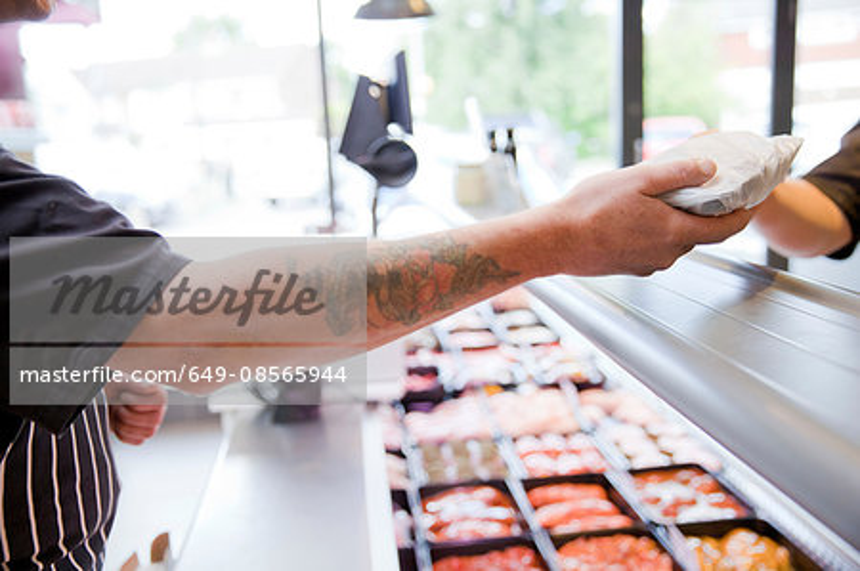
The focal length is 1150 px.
[request] What's the depth of the white paper-wrapped package in this frame?
[reply] About 100.4 centimeters.
